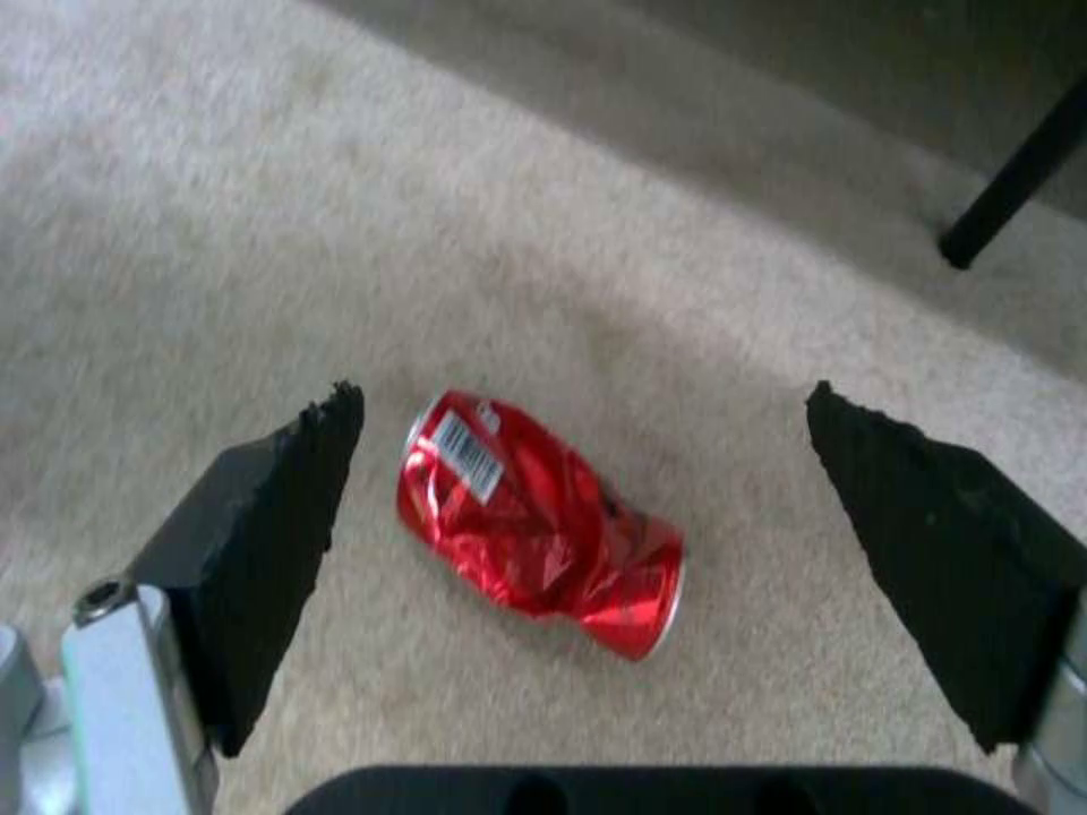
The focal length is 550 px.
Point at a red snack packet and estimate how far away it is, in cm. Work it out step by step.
Position in the image: (507, 502)
Opposite edges: (488, 595), (589, 465)
Span in pixels = √((589 - 488)² + (595 - 465)²) = 165 px
Actual span ≈ 7.5 cm
Distance from the camera = focal length · actual span / span in pixels = 550 · 7.5 / 165 = 25.0 cm
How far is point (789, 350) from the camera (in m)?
0.36
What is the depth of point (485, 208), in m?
0.37
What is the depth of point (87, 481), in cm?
26.2
